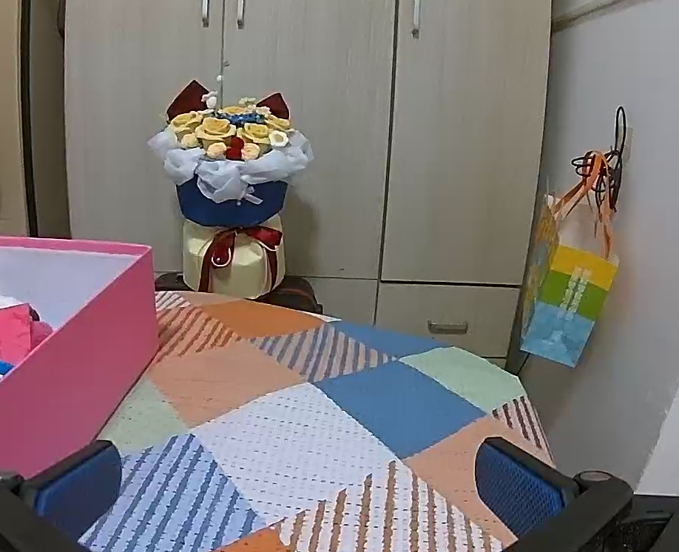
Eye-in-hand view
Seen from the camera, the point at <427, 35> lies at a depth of forty-two inches.
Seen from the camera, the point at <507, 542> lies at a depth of thirteen inches.
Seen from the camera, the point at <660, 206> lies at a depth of twenty-eight inches.
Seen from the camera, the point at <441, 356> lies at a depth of twenty-four inches.
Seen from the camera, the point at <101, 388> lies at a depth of sixteen inches.
